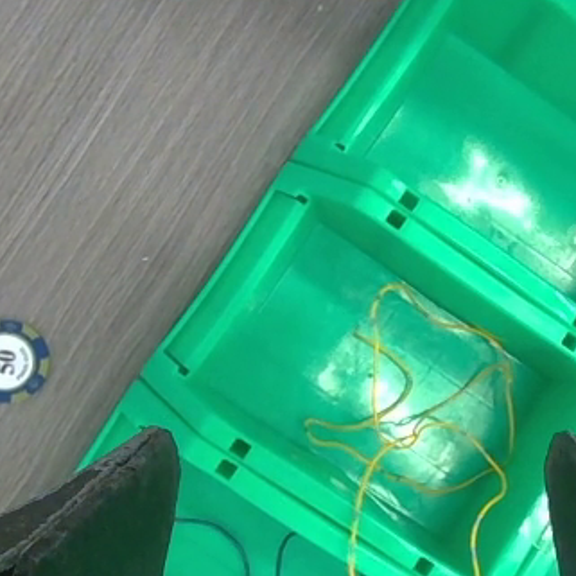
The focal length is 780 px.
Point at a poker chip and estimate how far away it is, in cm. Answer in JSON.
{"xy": [4, 356], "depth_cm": 37.2}
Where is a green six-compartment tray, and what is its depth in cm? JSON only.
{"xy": [528, 176], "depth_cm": 40.3}
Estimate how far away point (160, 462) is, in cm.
13.5
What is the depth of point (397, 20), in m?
0.365
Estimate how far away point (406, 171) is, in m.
0.395
